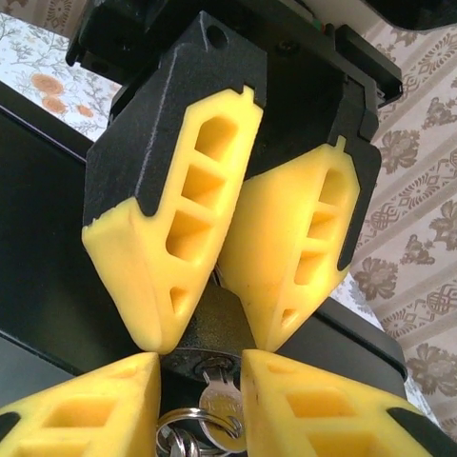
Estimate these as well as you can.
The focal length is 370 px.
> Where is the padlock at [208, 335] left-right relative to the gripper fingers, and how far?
2 mm right.
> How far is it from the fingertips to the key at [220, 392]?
7 mm.
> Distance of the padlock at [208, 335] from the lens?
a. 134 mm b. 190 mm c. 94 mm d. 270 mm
c. 94 mm
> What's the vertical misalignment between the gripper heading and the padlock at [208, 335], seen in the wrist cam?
7 mm up.
